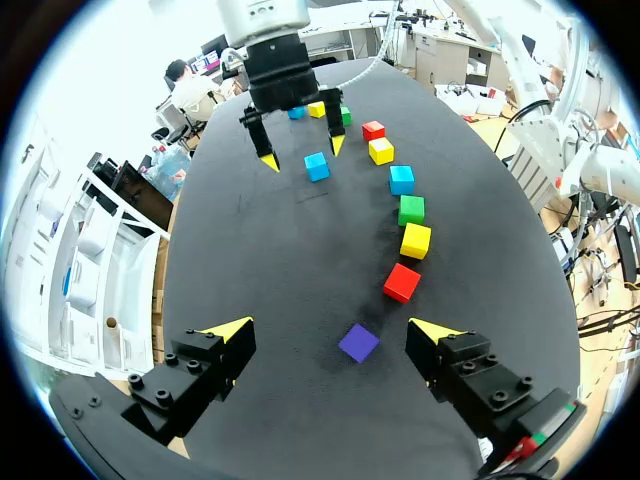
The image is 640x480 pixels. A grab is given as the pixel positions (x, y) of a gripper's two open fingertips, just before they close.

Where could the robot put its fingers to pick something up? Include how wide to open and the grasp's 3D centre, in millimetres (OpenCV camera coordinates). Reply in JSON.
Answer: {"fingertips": [[394, 239], [433, 250]], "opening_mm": 52, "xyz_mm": [103, 0, 244]}

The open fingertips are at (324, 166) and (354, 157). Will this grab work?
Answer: No

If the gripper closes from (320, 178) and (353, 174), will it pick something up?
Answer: No

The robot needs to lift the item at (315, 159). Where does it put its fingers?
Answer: [[303, 175], [333, 165]]

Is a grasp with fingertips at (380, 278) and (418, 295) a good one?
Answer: Yes

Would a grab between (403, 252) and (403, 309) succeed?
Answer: No

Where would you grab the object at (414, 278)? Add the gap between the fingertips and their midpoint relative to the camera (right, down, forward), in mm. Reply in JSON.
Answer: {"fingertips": [[380, 275], [419, 297]], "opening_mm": 53, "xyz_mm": [80, 47, 227]}

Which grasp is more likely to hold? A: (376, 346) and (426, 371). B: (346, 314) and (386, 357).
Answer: B

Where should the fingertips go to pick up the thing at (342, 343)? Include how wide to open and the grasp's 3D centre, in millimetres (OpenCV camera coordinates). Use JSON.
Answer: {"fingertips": [[342, 327], [377, 357]], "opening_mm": 52, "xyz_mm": [33, 106, 210]}

